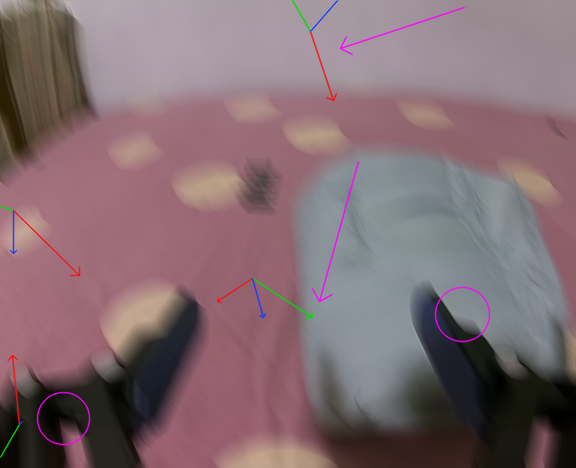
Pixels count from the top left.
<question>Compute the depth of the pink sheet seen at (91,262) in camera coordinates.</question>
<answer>38cm.</answer>
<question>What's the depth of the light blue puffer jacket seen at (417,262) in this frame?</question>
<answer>24cm.</answer>
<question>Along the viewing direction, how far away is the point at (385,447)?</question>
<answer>20cm.</answer>
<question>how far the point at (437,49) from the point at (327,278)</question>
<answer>73cm.</answer>
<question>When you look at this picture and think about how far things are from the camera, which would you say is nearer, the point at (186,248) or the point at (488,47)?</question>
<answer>The point at (186,248).</answer>
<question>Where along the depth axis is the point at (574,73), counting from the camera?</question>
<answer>57cm.</answer>
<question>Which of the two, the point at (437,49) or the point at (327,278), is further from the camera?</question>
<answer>The point at (437,49).</answer>
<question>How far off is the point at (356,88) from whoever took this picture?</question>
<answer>79cm.</answer>
